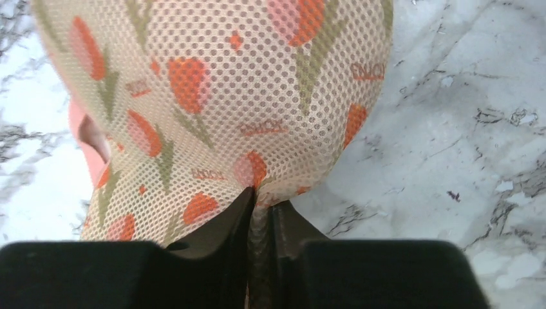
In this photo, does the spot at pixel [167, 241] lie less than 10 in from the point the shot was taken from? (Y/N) Y
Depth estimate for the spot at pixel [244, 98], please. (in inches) approximately 4.5 in
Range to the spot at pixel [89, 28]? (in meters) approximately 0.122 m
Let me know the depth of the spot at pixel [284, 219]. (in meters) approximately 0.096 m
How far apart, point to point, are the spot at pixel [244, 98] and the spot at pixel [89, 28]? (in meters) approximately 0.078 m
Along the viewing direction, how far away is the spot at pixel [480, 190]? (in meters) approximately 0.157 m
